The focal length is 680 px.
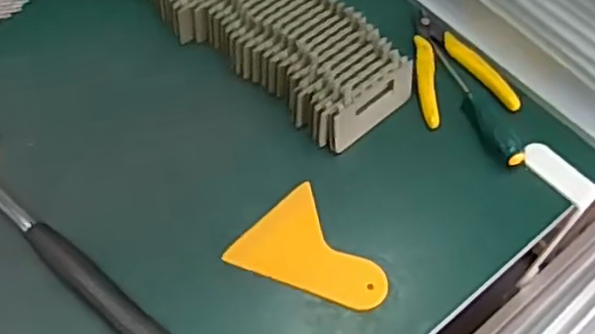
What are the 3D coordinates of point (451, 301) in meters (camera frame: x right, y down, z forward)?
(0.108, 0.094, 0.479)

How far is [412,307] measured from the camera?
1.556ft

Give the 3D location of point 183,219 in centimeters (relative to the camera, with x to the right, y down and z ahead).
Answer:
(-9.7, 4.5, 58.1)

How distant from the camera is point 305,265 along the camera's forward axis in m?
0.476

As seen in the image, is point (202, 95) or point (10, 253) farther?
point (202, 95)

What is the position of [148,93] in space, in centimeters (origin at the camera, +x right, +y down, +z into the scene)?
(-12.6, -6.2, 57.6)

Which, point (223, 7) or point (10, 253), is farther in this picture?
point (223, 7)

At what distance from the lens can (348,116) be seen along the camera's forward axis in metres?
0.511

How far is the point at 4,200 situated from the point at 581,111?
44.9 centimetres

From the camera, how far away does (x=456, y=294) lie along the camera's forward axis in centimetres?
48.3

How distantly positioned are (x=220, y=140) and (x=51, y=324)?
0.216 metres

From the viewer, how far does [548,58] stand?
0.567 m

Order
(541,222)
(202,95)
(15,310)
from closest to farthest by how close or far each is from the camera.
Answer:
(15,310) → (541,222) → (202,95)

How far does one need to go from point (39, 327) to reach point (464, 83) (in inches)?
14.67

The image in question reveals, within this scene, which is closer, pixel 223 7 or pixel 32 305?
pixel 32 305

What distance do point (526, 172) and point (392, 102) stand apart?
117mm

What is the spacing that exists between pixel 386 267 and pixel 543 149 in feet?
0.533

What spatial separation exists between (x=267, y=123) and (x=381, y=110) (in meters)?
0.109

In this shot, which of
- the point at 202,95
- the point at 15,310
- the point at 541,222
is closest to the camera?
the point at 15,310

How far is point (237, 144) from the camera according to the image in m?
0.595

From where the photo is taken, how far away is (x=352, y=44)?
0.523 meters

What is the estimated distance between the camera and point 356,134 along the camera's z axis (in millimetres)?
526

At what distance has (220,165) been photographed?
1.944ft
